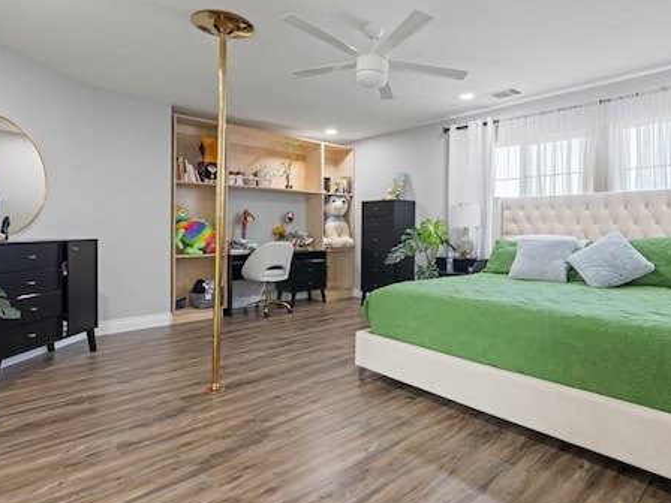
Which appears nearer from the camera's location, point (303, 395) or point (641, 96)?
point (303, 395)

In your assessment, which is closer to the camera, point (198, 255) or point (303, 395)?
point (303, 395)

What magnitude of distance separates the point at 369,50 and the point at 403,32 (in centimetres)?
48

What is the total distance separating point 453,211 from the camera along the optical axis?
468 cm

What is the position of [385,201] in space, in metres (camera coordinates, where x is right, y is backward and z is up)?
(0.72, -5.41, 0.69)

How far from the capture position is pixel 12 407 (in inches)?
108

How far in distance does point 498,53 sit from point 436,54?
496mm

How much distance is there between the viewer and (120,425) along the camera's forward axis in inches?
95.9

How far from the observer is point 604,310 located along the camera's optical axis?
189 cm

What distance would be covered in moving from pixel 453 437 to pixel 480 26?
2.62 meters

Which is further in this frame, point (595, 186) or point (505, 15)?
point (595, 186)

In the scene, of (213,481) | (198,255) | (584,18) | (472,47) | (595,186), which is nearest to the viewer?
(213,481)

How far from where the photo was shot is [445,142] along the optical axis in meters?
5.06

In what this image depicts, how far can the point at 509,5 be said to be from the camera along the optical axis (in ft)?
7.64

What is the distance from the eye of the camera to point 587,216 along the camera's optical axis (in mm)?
3538

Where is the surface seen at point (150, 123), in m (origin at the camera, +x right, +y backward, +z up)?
(-1.98, -4.70, 1.42)

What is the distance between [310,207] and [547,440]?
193 inches

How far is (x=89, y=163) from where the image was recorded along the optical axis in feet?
14.3

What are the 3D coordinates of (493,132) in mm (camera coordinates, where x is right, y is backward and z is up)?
(1857, -4418, 1394)

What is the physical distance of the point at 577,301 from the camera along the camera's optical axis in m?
2.16

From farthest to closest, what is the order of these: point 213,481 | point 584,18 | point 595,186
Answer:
point 595,186 > point 584,18 > point 213,481

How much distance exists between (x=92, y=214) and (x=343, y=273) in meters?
3.39

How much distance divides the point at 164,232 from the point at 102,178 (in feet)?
2.59
